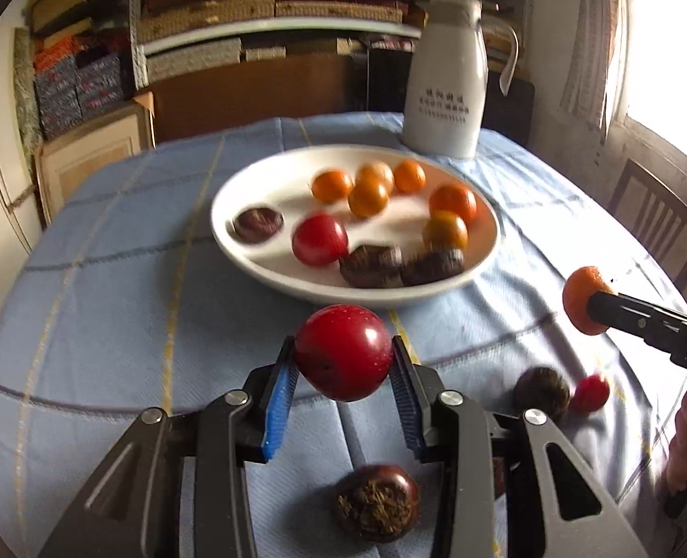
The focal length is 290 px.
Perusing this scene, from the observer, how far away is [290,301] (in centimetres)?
20.3

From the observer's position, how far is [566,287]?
142mm

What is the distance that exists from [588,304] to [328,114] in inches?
46.60

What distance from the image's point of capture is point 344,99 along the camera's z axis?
102.9 cm

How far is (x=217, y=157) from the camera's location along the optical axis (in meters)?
0.404

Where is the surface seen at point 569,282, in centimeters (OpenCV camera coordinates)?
(14.3, 0.3, 14.1)

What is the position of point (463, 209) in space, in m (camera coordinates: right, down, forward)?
(0.107, -0.062, 0.235)

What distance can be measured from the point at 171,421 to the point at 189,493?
88mm

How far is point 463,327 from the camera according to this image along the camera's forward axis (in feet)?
0.625

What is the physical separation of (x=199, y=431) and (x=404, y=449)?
0.112m

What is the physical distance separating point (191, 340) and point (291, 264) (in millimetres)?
94

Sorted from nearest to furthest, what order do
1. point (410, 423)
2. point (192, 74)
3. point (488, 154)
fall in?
point (410, 423) < point (488, 154) < point (192, 74)

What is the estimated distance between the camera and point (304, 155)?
32.1cm

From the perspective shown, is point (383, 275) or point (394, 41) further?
point (394, 41)

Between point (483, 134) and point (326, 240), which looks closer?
point (326, 240)

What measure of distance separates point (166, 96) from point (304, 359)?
121.4 cm

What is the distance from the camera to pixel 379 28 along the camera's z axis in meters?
0.853

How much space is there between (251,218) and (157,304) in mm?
105

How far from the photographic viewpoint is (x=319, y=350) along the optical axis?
3.81 inches

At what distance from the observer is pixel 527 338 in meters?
0.182

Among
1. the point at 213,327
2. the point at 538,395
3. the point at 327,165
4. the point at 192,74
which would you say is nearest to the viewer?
the point at 538,395

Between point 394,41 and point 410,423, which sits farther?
point 394,41

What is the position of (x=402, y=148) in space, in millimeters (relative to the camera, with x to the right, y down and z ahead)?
(99, -220, 441)
